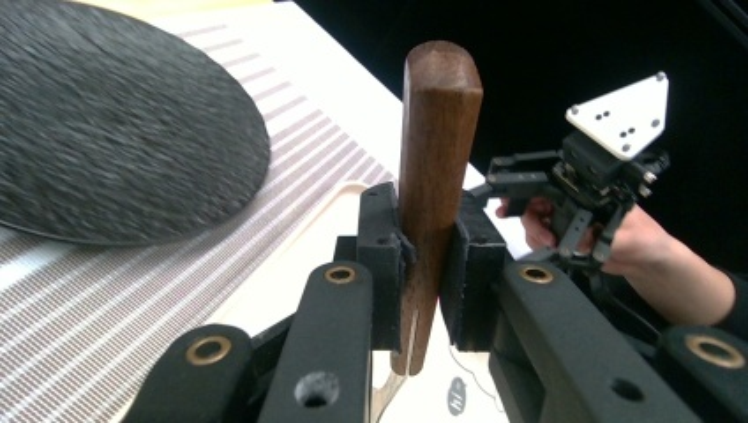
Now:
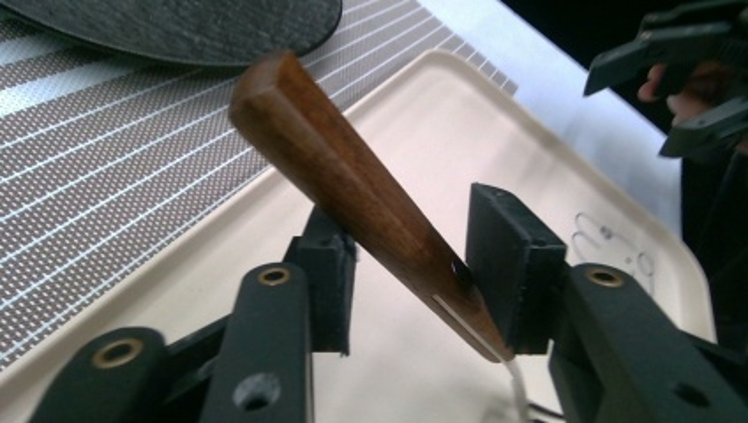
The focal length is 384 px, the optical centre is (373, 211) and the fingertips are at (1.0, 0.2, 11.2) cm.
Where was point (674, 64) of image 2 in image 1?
[515, 198]
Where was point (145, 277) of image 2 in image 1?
out of view
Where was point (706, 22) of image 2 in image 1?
[532, 170]
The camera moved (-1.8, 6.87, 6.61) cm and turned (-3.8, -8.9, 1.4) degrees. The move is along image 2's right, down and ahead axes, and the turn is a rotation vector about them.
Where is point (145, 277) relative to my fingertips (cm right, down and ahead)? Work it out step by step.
Same point in image 1: out of view, so can't triangulate
Estimated depth ~ 12.6 cm
Right of the camera = (x - centre x) * depth / focal length = (145 - 373) * 12.6 / 384 = -7.5 cm
Down from the camera = (y - centre y) * depth / focal length = (277 - 211) * 12.6 / 384 = 2.2 cm
From the fingertips = (right, down, depth) - fingertips = (-7.5, 2.2, 12.6) - (1.0, 0.2, 11.2) = (-8.5, 2.0, 1.4) cm
If I closed now, would that point be between the fingertips? no
